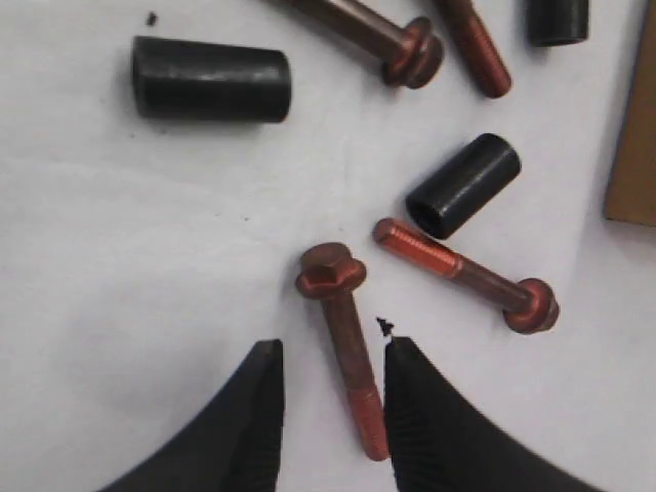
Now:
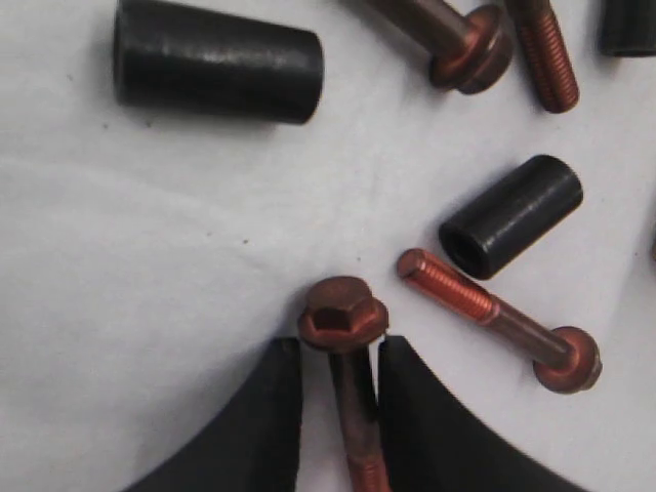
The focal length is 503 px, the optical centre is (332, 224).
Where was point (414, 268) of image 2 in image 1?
[386, 233]
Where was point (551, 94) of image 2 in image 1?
[489, 83]
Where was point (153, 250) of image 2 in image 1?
[174, 230]
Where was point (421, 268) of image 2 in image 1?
[391, 232]
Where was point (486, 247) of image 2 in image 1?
[442, 213]
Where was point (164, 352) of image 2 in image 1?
[189, 311]
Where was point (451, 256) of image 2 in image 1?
[417, 222]
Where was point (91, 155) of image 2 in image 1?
[123, 159]
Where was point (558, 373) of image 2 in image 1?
[522, 317]
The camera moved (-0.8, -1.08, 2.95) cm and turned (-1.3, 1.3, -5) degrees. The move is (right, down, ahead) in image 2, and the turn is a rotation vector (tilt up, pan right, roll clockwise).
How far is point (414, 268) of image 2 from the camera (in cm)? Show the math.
In image 1: (386, 233)
Lens distortion: small
With the camera's turn undone = (386, 233) rotated by (1.3, -1.3, 5) degrees = (374, 226)
Shift in y = 226 − 268 = -42 px
Pixels from centre = 226 − 224 = 2 px
Depth = (focal length × move down − pixels from centre × move ahead) ÷ shift = (503 × (-1.08) − 2 × 2.95) ÷ (-42) = (-543.24 − 5.9) ÷ (-42) = -549.14 ÷ (-42) = 13.1 cm
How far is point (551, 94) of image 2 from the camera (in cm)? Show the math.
In image 1: (489, 83)
Lens distortion: small
With the camera's turn undone = (489, 83) rotated by (1.3, -1.3, 5) degrees = (490, 85)
Shift in x = 490 − 551 = -61 px
Pixels from centre = 490 − 332 = 158 px
Depth = (focal length × move right − pixels from centre × move ahead) ÷ shift = (503 × (-0.8) − 158 × 2.95) ÷ (-61) = (-402.4 − 466.1) ÷ (-61) = -868.5 ÷ (-61) = 14.2 cm
